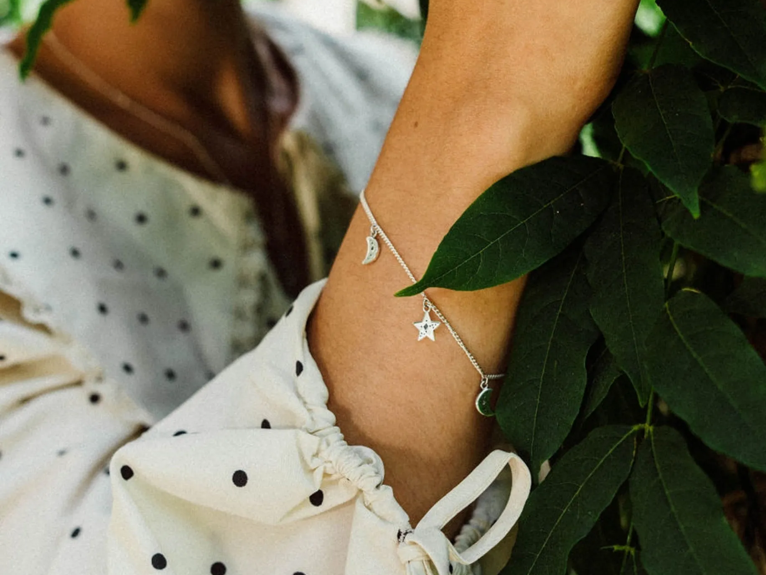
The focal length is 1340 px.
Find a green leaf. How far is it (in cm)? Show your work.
Location: (627, 275)
Edges: (627, 169), (640, 402)
Size in the image = √((640 - 627)² + (402 - 169)²) = 233 px
Physical size ≈ 6.4 cm
Distance = focal length · physical size / size in the image = 1340 · 6.4 / 233 = 36.8 cm
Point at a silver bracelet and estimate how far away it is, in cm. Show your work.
Location: (428, 307)
Edges: (360, 191), (493, 414)
Size in the image = √((493 - 360)² + (414 - 191)²) = 260 px
Physical size ≈ 8.0 cm
Distance = focal length · physical size / size in the image = 1340 · 8.0 / 260 = 41.2 cm
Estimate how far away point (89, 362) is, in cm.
52.1
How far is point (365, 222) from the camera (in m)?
0.427
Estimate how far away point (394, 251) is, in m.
0.414
